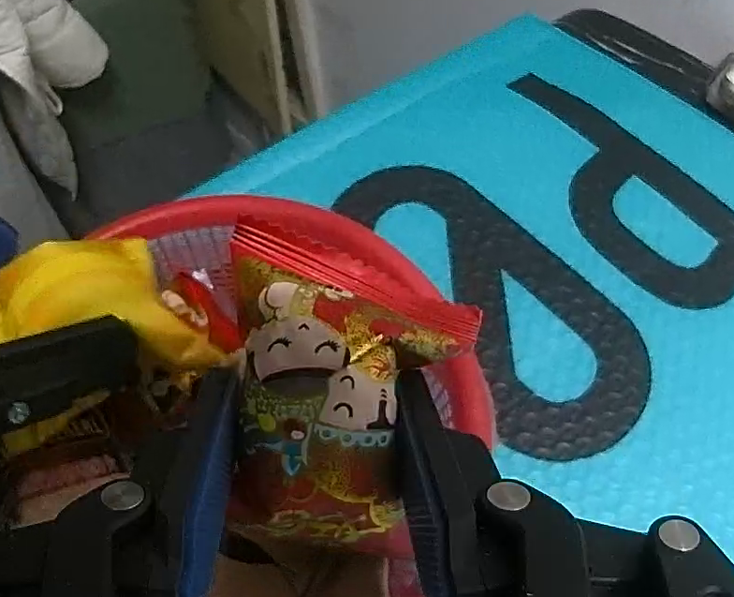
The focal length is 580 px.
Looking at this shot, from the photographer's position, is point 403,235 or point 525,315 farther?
point 403,235

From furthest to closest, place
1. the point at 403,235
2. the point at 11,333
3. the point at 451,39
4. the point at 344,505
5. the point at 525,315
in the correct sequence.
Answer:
the point at 451,39, the point at 403,235, the point at 525,315, the point at 11,333, the point at 344,505

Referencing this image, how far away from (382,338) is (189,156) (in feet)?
3.645

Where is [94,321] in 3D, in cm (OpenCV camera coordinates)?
(-6.3, 0.7, 12.4)

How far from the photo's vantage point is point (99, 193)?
3.244 ft

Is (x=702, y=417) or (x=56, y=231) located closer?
(x=702, y=417)

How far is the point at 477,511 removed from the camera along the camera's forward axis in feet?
0.259

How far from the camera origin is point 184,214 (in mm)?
207

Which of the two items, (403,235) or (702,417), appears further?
(403,235)

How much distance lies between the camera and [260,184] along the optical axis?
0.285 metres

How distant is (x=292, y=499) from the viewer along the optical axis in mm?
99

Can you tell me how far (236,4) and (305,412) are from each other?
2.899ft

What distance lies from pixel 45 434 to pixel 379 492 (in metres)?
0.087

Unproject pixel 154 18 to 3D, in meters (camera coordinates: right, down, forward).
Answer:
(-0.357, -0.469, 0.843)

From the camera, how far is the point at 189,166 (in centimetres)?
113.1

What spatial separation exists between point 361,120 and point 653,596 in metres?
0.284

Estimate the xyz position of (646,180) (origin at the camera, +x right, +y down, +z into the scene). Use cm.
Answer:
(14.8, -5.8, 27.2)

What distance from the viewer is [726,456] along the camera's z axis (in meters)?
0.194

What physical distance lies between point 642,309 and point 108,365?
0.697 feet

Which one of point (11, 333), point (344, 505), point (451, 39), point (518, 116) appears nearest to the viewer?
point (344, 505)

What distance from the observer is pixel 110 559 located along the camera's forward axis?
64mm

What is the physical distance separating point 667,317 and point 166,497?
0.224 m

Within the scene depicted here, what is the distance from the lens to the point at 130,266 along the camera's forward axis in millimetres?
156
